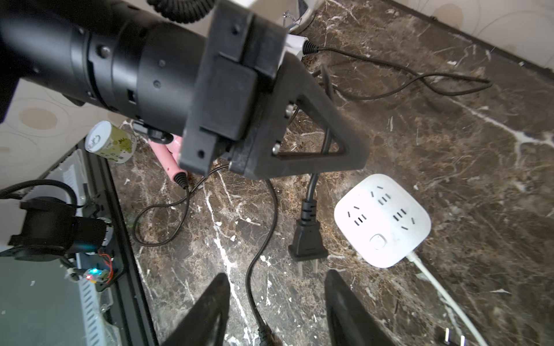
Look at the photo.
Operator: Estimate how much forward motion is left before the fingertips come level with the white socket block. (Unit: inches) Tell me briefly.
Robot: Looks like 5.6 inches.
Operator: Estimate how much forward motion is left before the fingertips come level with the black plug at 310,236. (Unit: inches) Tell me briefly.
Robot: Looks like 1.7 inches.
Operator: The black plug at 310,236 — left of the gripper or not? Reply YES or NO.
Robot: NO
